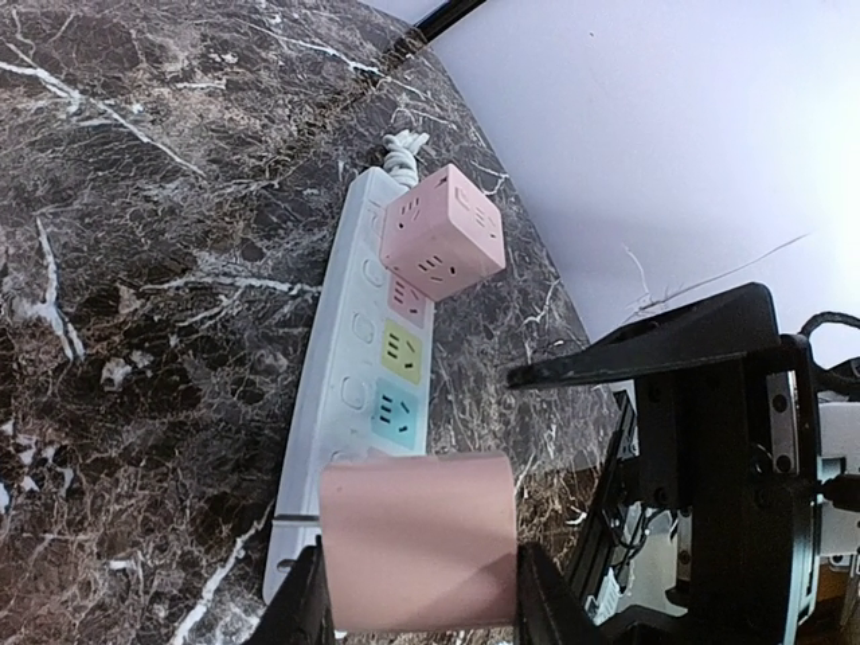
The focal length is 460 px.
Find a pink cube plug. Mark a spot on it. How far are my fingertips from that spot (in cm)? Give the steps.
Where the fingertips would meet: at (430, 568), depth ≈ 9.2 cm
Pink cube plug: at (444, 241), depth ≈ 27.6 cm
Ahead = object depth - fingertip depth = 27.6 - 9.2 = 18.4 cm
Right of the fingertips ≈ 1.3 cm
Down from the fingertips ≈ -10.4 cm
Distance = √(ahead² + right² + down²) = √(18.4² + 1.3² + (-10.4)²) = 21.2 cm
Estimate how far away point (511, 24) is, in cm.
65.6
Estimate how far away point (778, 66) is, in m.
0.46
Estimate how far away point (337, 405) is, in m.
0.23
